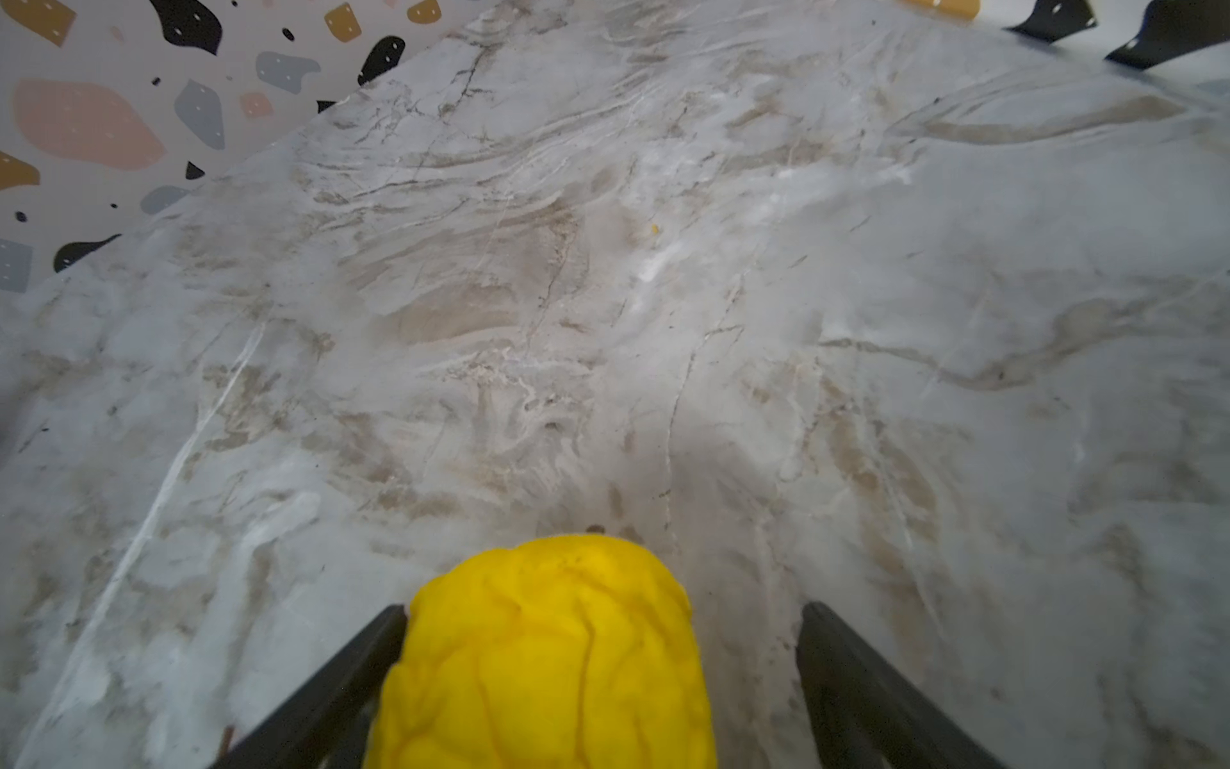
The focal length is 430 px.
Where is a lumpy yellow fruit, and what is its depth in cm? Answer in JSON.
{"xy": [548, 666], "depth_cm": 6.6}
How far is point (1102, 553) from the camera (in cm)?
10.5
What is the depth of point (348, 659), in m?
0.076
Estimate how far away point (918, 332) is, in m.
0.139
